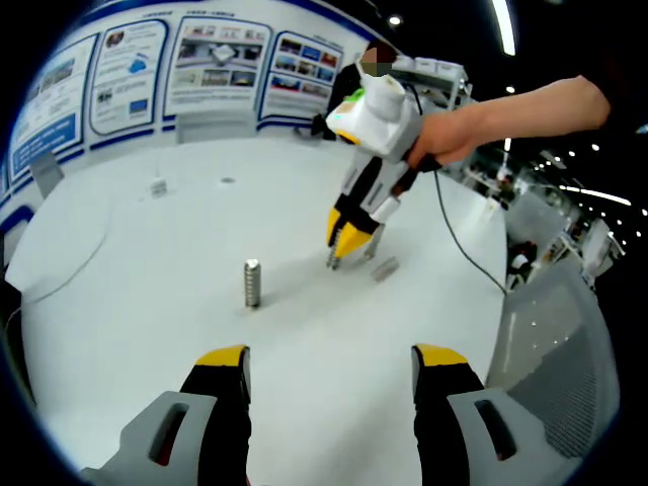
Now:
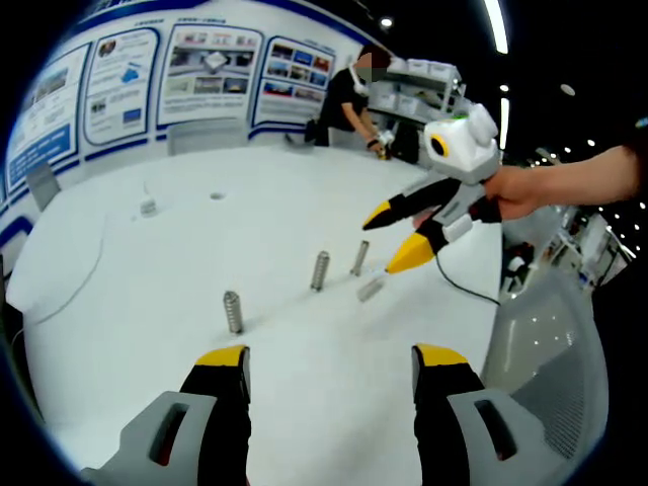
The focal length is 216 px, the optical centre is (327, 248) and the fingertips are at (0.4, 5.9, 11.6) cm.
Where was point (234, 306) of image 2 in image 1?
[254, 275]
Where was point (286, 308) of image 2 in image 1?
[300, 286]
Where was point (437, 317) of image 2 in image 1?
[450, 301]
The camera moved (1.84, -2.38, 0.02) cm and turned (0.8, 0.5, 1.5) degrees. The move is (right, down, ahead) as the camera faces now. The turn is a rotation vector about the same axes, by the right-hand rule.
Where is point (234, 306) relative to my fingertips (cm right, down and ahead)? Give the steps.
Same point in image 1: (254, 275)
Lens distortion: too large to triangulate
Depth ~ 17.5 cm
Right of the camera ~ -8.3 cm
Down from the camera ~ 5.2 cm
Offset = (right, down, depth) - fingertips = (-8.3, 5.2, 17.5) - (0.4, 5.9, 11.6) = (-8.7, -0.7, 5.9) cm
Between the fingers? no
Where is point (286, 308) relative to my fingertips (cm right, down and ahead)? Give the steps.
Same point in image 1: (300, 286)
Lens distortion: too large to triangulate
Depth ~ 24.5 cm
Right of the camera ~ -4.9 cm
Down from the camera ~ 7.1 cm
Offset = (right, down, depth) - fingertips = (-4.9, 7.1, 24.5) - (0.4, 5.9, 11.6) = (-5.3, 1.2, 12.9) cm
Between the fingers? no
